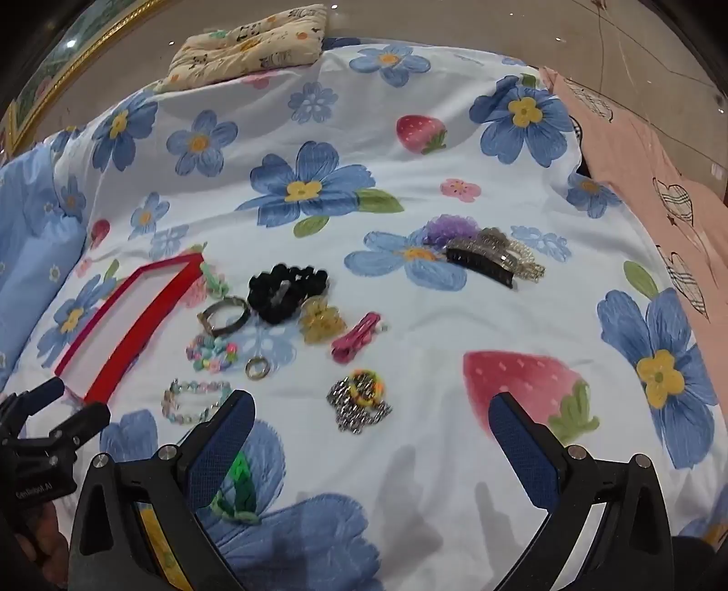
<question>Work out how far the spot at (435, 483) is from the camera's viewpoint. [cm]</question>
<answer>13.6 cm</answer>
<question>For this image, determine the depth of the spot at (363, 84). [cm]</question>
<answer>47.2 cm</answer>
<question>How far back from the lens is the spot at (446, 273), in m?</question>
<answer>0.289 m</answer>
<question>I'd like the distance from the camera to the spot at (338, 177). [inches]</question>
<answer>21.0 in</answer>
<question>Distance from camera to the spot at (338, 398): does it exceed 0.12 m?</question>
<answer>Yes</answer>
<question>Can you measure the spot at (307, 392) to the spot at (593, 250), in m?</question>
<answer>0.461 m</answer>
